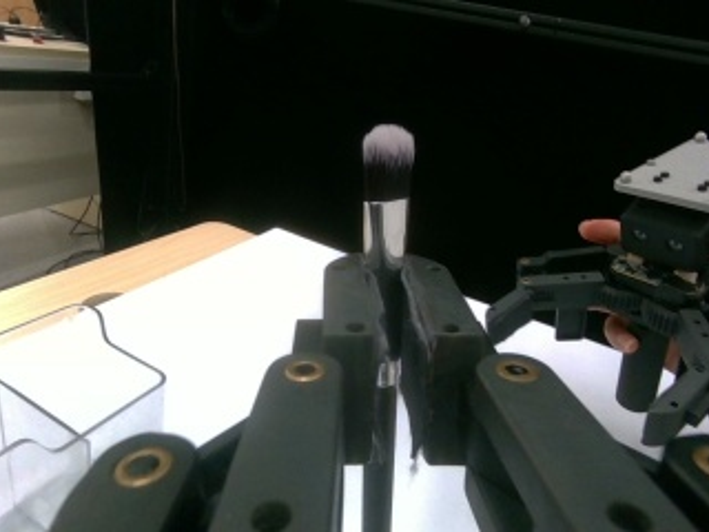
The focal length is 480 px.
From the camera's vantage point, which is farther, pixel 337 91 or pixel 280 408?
pixel 337 91

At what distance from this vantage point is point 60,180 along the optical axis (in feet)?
5.288

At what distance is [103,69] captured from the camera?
116.9cm

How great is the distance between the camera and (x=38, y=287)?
0.443m

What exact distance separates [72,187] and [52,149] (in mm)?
159

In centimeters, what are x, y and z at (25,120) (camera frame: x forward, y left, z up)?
(143.1, 101.2, 44.6)

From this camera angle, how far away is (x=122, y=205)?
138.2 cm

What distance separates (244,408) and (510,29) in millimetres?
1027

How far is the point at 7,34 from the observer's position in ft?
4.800

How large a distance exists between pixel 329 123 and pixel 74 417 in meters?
1.185

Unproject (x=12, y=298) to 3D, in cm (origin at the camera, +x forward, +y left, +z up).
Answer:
(41.8, 30.8, -2.9)

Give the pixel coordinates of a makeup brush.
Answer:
[384, 209]

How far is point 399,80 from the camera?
3.921 feet

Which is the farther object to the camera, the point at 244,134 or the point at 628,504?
the point at 244,134

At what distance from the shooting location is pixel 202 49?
4.415 ft

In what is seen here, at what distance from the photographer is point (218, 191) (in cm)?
153.4

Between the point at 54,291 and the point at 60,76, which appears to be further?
the point at 60,76

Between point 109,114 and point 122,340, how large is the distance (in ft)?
3.525
